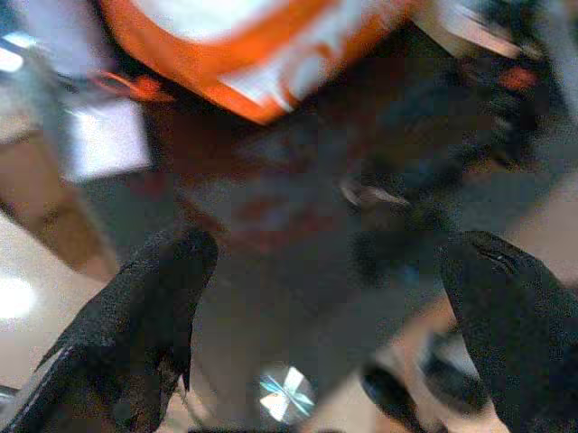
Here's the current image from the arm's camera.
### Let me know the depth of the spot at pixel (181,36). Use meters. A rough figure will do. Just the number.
0.26

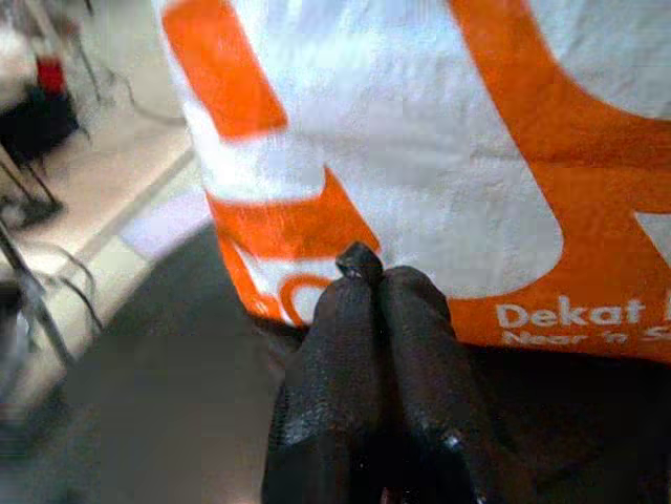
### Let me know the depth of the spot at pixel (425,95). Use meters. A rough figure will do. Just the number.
0.13

